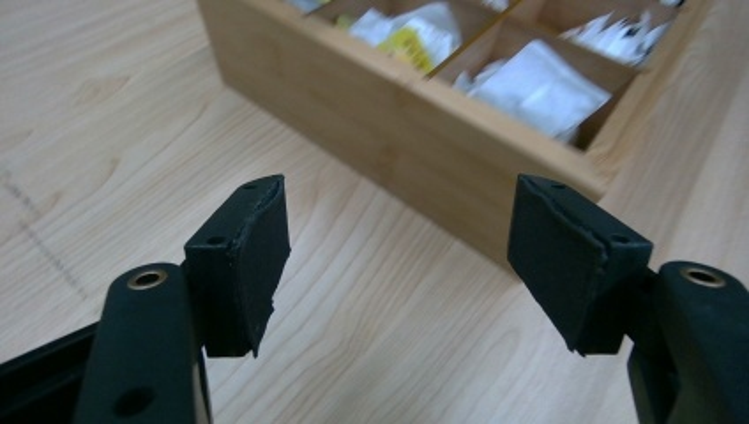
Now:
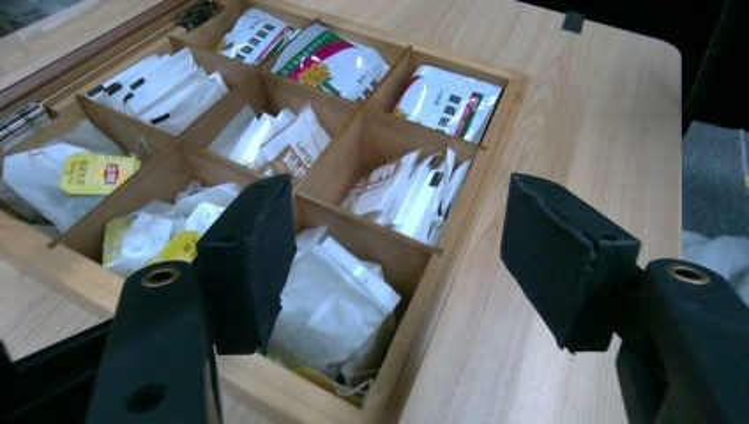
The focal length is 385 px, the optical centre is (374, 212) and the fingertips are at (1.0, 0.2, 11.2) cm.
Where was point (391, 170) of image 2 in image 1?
[576, 32]
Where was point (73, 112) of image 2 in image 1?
out of view
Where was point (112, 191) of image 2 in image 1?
out of view
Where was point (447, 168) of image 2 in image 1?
[643, 26]
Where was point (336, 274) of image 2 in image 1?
[553, 67]
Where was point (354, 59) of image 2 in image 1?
out of view
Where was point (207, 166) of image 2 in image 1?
out of view
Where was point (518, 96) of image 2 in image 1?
out of view
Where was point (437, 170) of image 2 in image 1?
[631, 26]
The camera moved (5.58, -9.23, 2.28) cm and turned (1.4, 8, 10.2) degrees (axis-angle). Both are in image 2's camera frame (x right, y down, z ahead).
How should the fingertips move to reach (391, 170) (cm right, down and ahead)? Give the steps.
Match in image 1: (576, 32)
Lens distortion: small
Corrected for the turn = (576, 32) rotated by (-1.4, -8, -10.2) degrees = (479, 27)
Shift in y = 27 - 170 = -143 px
Pixels from centre = 27 - 212 = -185 px
Depth = (focal length × move down - pixels from centre × move ahead) / shift = (385 × (-9.23) - (-185) × 2.28) / (-143) = (-3553.55 - (-421.8)) / (-143) = -3131.75 / (-143) = 21.9 cm
Right of the camera = (x - centre x) × depth / focal length = (391 - 374) × 21.9 / 385 = 1.0 cm
Down from the camera = (y - centre y) × depth / focal length = (170 - 212) × 21.9 / 385 = -2.4 cm
Offset = (right, down, depth) - fingertips = (1.0, -2.4, 21.9) - (1.0, 0.2, 11.2) = (0.0, -2.6, 10.7) cm
Is that point where the fingertips would close? no
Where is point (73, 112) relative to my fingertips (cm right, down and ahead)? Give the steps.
Match in image 1: out of view, so can't triangulate
Estimated depth ≈ 20.7 cm
Right of the camera ≈ -16.4 cm
Down from the camera ≈ -5.5 cm
Offset = (right, down, depth) - fingertips = (-16.4, -5.5, 20.7) - (1.0, 0.2, 11.2) = (-17.4, -5.7, 9.5) cm
Is that point where the fingertips would close? no
